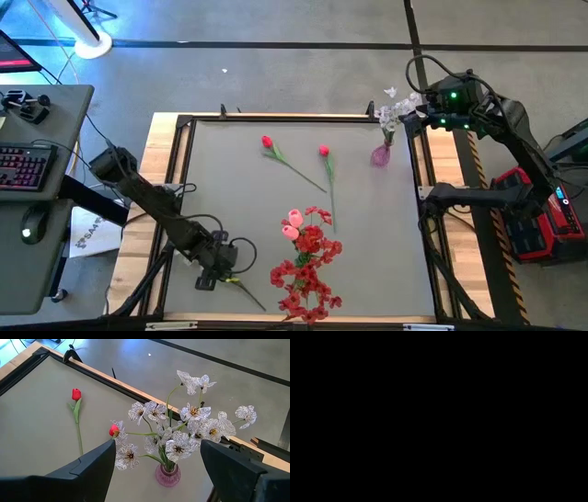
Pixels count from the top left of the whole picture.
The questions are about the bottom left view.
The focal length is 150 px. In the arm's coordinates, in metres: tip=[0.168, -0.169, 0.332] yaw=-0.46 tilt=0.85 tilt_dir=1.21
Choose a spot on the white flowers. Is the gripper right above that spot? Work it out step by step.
White flowers: pixel (181, 434)
Going straight down, the gripper lands at: (164, 482)
Offset right in the image ~ 0.022 m
Offset up in the image ~ 0.029 m
Image right, in the arm's axes = (cos(yaw), sin(yaw)) = (cos(-0.46), sin(-0.46)) = (0.896, -0.444)
Image up, in the arm's axes = (-sin(yaw), cos(yaw)) = (0.444, 0.896)
Move = offset right * image right + offset up * image up = 0.022 * (0.896, -0.444) + 0.029 * (0.444, 0.896) = (0.033, 0.016) m
New position = tip + move = (0.168, -0.169) + (0.033, 0.016) = (0.201, -0.153) m
Distance to move = sqrt(0.033**2 + 0.016**2) = 0.037 m
Lined up (within 0.02 m)? 0.037 >= 0.02, so no
